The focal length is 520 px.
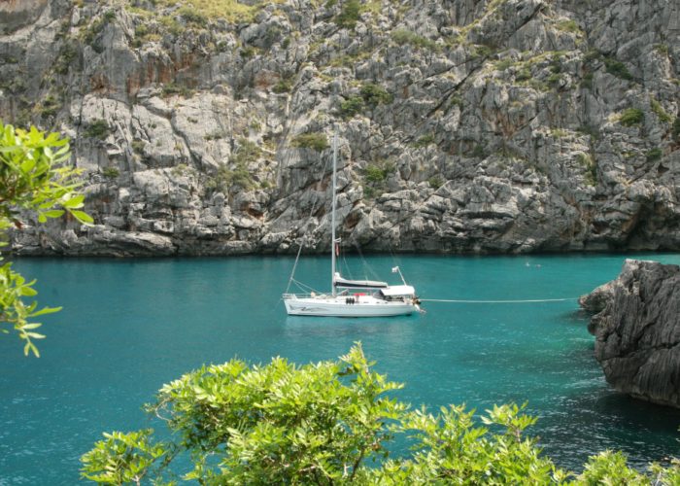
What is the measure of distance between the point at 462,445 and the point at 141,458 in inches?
192

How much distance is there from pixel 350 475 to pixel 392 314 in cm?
3943

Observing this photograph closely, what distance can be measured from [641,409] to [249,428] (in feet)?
78.2

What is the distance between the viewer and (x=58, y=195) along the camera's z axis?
464 centimetres

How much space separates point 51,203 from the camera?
467 cm

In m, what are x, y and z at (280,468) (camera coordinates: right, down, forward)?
(-0.80, 3.01, 6.99)

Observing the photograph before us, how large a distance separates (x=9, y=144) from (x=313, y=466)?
5200mm

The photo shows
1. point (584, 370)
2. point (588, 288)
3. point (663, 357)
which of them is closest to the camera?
point (663, 357)

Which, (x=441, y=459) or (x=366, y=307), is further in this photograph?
(x=366, y=307)

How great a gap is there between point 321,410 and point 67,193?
461 cm

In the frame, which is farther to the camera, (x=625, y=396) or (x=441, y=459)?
(x=625, y=396)

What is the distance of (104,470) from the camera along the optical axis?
813cm

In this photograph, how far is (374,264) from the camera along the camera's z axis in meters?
78.6

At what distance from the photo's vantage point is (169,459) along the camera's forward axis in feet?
28.8

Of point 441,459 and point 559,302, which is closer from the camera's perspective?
point 441,459

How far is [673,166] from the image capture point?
7956 centimetres

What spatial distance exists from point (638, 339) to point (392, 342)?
655 inches

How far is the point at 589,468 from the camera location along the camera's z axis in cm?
902

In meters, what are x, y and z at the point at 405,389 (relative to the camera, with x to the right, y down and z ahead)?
(3.61, 8.05, 28.77)

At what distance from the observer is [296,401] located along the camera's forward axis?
723 centimetres

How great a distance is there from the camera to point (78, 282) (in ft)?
208

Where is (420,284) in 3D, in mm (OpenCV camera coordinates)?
(9460, 4873, 61688)

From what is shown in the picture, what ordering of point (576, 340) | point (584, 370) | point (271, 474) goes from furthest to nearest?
point (576, 340)
point (584, 370)
point (271, 474)
